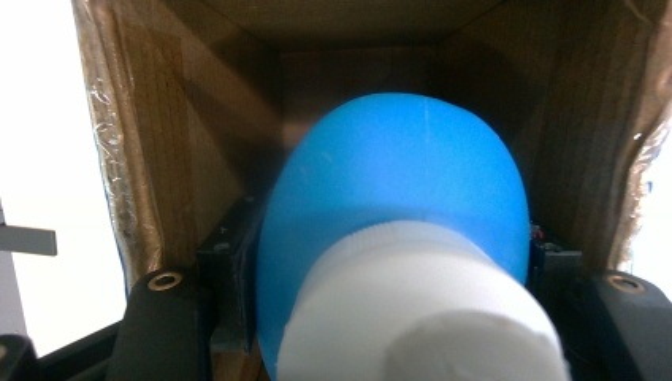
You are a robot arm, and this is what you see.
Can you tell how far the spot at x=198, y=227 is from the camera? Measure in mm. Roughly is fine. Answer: 77 millimetres
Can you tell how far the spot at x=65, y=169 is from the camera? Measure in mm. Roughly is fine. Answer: 251 millimetres
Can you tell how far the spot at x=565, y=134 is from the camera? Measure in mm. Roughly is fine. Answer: 81 millimetres
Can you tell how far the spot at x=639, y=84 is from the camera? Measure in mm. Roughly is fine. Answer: 60 millimetres
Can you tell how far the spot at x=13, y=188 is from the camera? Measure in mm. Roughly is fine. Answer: 257 millimetres
